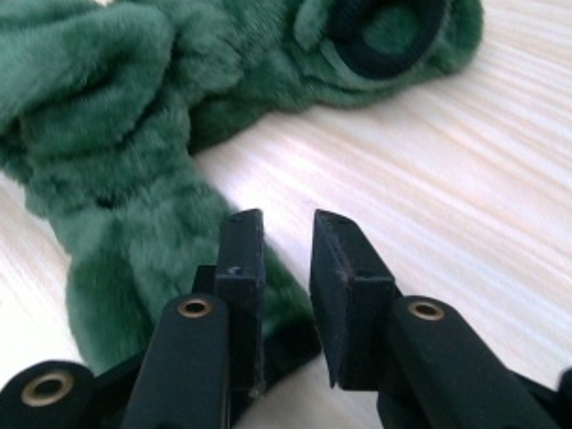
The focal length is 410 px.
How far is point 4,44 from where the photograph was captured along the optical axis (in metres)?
0.121

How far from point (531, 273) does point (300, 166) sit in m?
0.093

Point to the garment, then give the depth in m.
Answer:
[100, 110], 0.131 m

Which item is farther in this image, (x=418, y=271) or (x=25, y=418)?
(x=418, y=271)

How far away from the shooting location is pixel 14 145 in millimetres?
144

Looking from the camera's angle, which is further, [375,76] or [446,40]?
[446,40]

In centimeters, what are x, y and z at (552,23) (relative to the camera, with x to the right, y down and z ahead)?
(13.2, -9.6, 21.7)

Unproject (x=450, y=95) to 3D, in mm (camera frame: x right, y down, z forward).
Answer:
(74, -54, 193)

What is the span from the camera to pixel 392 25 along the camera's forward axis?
6.37 inches

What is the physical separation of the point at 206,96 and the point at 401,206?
0.089 metres

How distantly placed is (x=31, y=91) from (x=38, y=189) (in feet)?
0.118

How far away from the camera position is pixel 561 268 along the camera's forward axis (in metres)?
0.154

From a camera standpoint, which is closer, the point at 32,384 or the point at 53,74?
the point at 32,384

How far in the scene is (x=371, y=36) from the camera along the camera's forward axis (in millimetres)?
162

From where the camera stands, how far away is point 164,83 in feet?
0.474

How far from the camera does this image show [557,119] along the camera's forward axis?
0.612 ft

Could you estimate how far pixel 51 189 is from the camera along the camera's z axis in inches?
5.42
